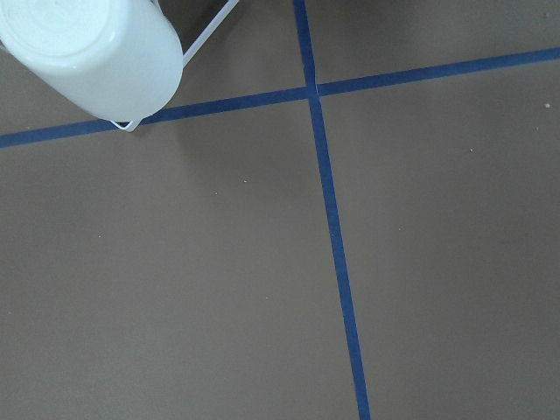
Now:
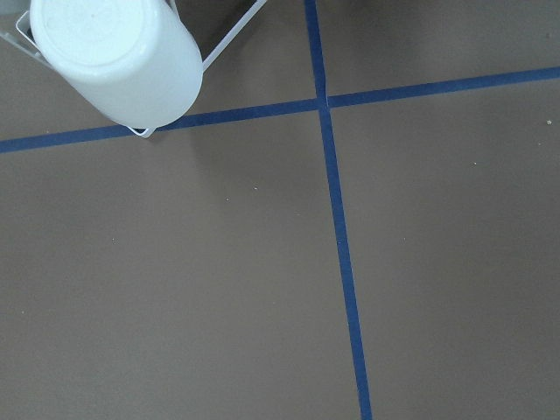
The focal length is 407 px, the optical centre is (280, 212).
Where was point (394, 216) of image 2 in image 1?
[388, 207]
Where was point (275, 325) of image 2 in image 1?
[268, 321]
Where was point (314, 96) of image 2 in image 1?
[303, 84]
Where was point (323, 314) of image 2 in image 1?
[317, 308]
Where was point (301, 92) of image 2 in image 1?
[290, 80]
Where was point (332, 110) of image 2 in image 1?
[322, 98]
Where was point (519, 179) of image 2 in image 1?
[516, 166]
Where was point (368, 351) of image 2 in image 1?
[365, 345]
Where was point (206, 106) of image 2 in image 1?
[191, 97]
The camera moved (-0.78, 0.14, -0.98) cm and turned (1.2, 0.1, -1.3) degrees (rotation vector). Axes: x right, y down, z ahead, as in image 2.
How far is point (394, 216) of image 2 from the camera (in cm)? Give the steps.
Match in image 1: (388, 207)
Lens distortion: small
Without the rotation = (388, 207) rotated by (-1.2, -0.1, 1.3) degrees = (387, 218)
Parallax in x = 387 - 394 = -7 px, too small to triangulate
Depth: about 35.4 cm
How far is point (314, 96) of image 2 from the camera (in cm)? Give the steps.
Match in image 1: (303, 84)
Lens distortion: small
Without the rotation = (303, 84) rotated by (-1.2, -0.1, 1.3) degrees = (305, 94)
Parallax in x = 305 - 314 = -9 px, too small to triangulate
Depth: about 34.6 cm
